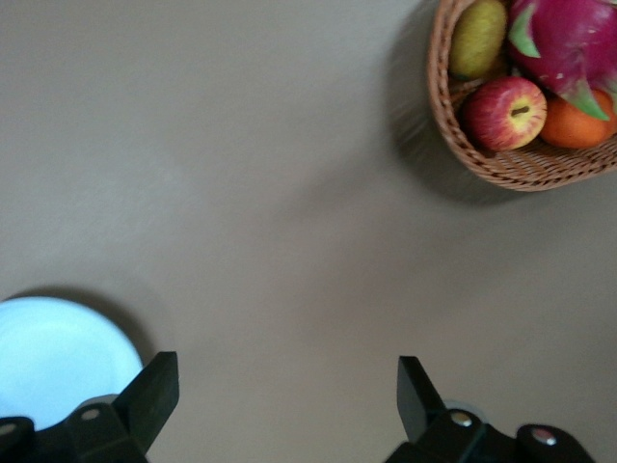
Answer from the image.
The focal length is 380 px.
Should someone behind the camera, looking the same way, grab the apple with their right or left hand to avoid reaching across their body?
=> right
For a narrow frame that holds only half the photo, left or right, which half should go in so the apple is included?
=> right
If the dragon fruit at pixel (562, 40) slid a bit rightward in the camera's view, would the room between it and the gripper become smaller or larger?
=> larger
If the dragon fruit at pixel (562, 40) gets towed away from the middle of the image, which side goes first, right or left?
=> right
